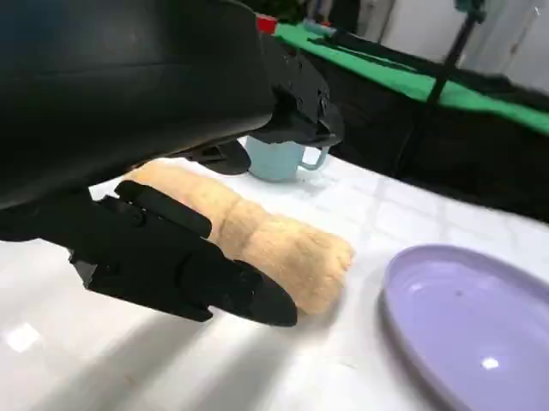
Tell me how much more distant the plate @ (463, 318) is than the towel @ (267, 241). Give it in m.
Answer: 0.039 m.
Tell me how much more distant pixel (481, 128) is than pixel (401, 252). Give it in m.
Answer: 0.468 m.
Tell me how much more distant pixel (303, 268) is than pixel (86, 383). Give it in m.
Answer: 0.055 m.
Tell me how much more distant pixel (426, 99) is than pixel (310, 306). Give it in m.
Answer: 0.565 m.
